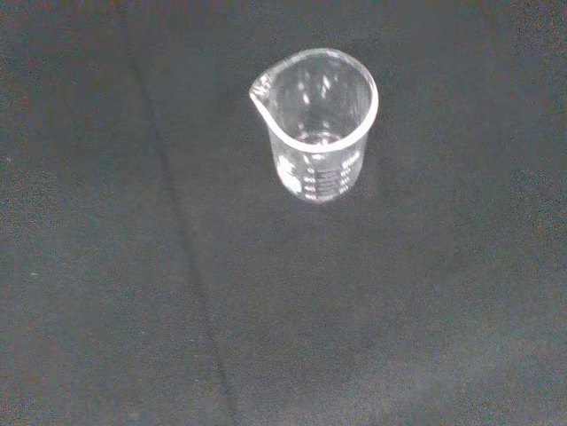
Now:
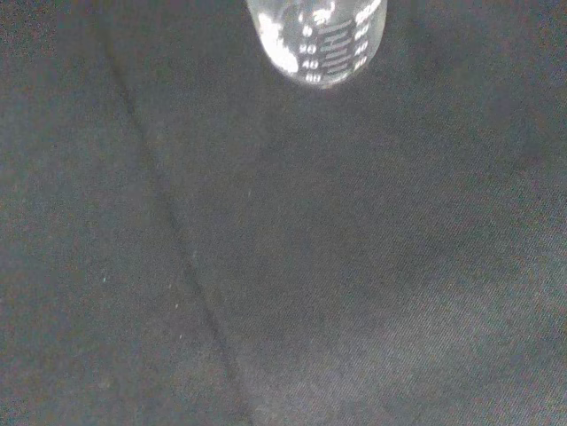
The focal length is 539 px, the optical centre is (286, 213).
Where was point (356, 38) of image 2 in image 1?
[342, 175]
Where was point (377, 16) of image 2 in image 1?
[357, 162]
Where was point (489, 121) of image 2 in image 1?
[431, 236]
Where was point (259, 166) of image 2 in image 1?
[265, 255]
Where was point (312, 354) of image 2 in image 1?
[295, 399]
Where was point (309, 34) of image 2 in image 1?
[312, 172]
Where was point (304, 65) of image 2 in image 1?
[305, 188]
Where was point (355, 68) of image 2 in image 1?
[340, 193]
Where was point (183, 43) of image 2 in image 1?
[218, 163]
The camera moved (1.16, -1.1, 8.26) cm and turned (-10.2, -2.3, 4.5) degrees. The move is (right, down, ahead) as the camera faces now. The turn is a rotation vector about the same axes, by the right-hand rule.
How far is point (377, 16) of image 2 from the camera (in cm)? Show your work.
Same point in image 1: (357, 162)
Lens distortion: small
With the camera's turn undone = (357, 162) rotated by (10.2, 2.3, -4.5) degrees = (374, 55)
Shift in y = 55 - 16 = 39 px
Pixels from centre = 55 - 213 = -158 px
Depth = (focal length * move down - pixels from centre * move ahead) / shift = (539 * (-1.1) - (-158) * 8.26) / 39 = (-592.9 - (-1305.08)) / 39 = 712.18 / 39 = 18.3 cm
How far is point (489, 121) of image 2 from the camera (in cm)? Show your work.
Same point in image 1: (431, 236)
Lens distortion: small
With the camera's turn undone = (431, 236) rotated by (10.2, 2.3, -4.5) degrees = (454, 127)
Shift in x = 454 - 489 = -35 px
Pixels from centre = 454 - 286 = 168 px
Depth = (focal length * move right - pixels from centre * move ahead) / shift = (539 * 1.16 - 168 * 8.26) / (-35) = (625.24 - 1387.68) / (-35) = -762.44 / (-35) = 21.8 cm
